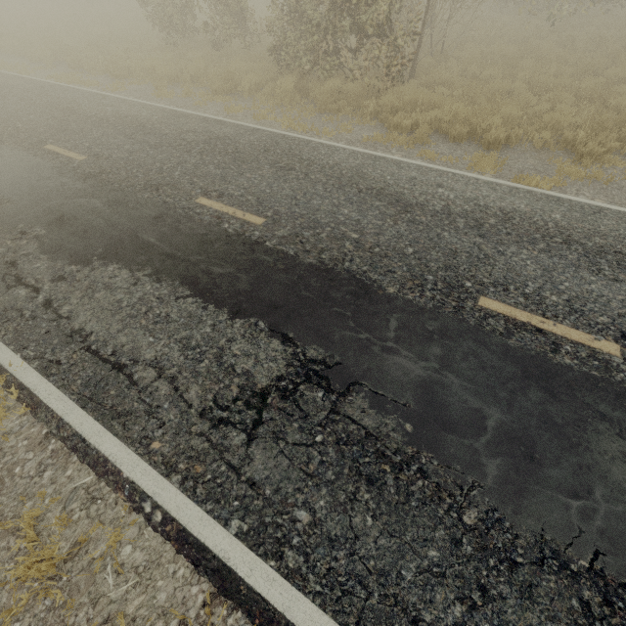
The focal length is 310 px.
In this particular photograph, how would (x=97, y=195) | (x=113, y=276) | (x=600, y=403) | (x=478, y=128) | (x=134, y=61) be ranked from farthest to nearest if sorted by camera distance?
(x=134, y=61)
(x=478, y=128)
(x=97, y=195)
(x=113, y=276)
(x=600, y=403)

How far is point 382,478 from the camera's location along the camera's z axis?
277 cm

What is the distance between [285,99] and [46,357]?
31.1 feet

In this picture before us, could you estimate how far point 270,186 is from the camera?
19.8 feet

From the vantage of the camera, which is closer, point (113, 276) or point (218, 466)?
point (218, 466)

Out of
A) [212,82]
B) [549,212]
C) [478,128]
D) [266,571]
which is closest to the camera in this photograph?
[266,571]

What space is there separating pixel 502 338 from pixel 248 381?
2.93 m

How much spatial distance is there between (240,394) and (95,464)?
1.49 metres

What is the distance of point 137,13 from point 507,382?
32134 millimetres

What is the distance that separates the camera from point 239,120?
9008mm

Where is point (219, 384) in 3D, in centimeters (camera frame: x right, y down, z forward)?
(-101, 78, 340)

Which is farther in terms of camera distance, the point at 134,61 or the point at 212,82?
the point at 134,61

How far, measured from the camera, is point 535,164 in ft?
22.8

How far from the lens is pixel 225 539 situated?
2562 millimetres

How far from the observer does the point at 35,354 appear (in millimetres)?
3766

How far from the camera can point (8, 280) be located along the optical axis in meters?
4.58

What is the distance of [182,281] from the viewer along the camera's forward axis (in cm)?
440

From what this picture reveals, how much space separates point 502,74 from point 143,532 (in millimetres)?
14986

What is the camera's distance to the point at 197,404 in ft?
10.7

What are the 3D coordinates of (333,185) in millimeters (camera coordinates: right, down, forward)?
(387, -2464, 6043)

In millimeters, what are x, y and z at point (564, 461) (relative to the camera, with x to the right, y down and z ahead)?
(2244, 1320, 2789)

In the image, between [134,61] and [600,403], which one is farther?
[134,61]
